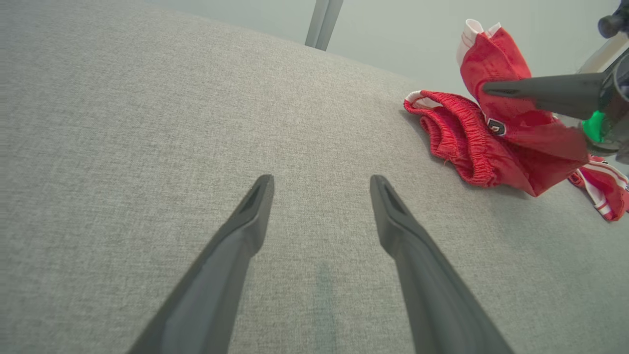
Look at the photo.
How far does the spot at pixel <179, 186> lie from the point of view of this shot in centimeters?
approx. 14.3 centimetres
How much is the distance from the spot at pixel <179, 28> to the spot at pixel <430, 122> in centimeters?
approx. 30.9 centimetres
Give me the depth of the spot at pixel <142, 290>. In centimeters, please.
approx. 10.8 centimetres
